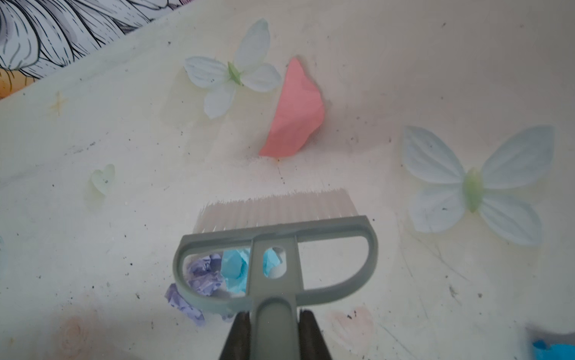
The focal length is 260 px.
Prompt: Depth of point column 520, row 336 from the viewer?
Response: Close to 18.3 cm.

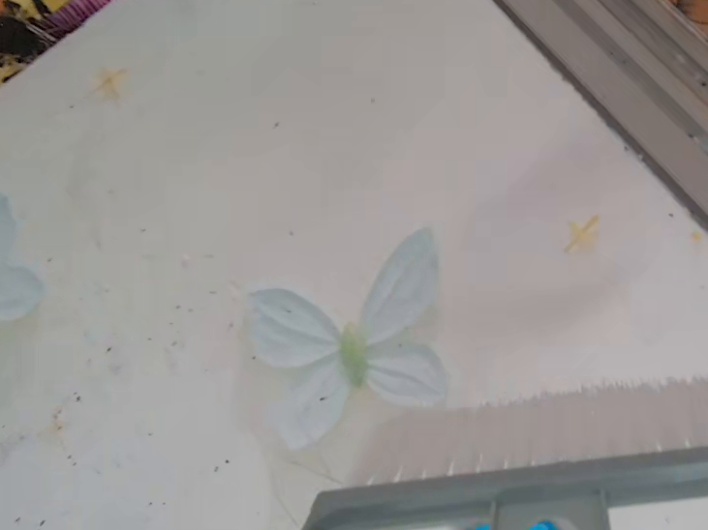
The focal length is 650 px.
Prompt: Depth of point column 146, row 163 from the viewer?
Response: Close to 43.0 cm.

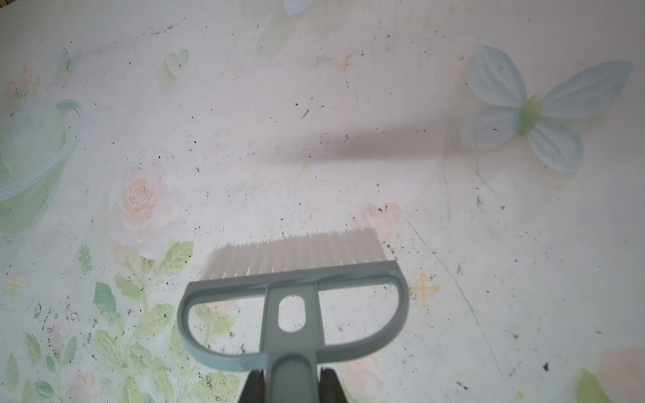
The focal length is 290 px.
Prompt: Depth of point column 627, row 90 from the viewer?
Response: Close to 24.4 cm.

